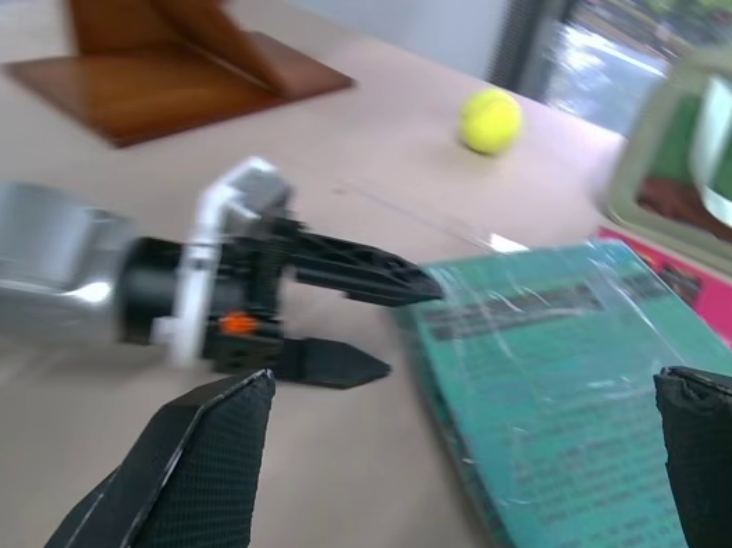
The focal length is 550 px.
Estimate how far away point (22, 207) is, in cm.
21.0
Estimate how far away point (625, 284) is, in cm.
35.0
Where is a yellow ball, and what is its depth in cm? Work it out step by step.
Position in the image: (493, 117)
Opposite edges: (491, 89), (491, 153)
Size in pixels = 153 - 89 = 64 px
Real size ~ 5.9 cm
Depth = focal length * real size / size in pixels = 550 * 5.9 / 64 = 50.7 cm
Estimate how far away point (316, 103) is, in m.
0.564
